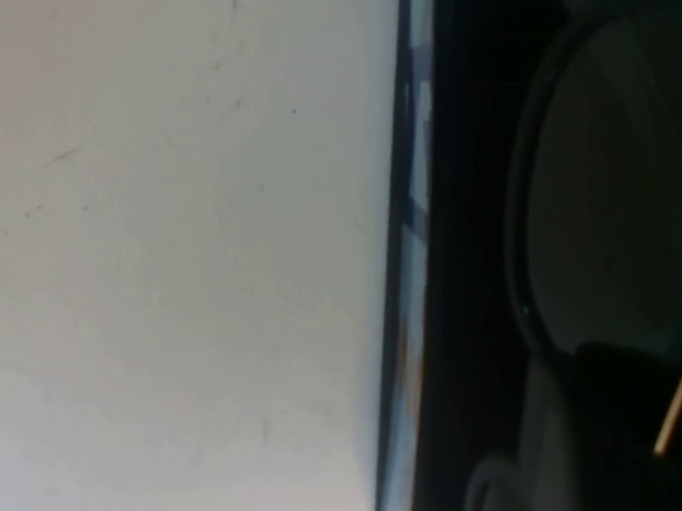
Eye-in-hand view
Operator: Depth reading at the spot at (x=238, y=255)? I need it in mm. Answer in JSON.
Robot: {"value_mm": 190}
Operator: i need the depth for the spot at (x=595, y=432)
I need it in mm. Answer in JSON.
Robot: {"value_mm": 90}
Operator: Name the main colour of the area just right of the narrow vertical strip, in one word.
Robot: Black
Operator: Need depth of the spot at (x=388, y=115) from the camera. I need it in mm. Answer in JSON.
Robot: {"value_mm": 188}
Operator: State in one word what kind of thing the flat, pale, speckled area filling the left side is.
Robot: Surface
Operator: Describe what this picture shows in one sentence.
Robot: A pale, speckled flat surface fills the left side, with a narrow bluish strip along its edge and a very dark area on the right containing a dim, curved outline.
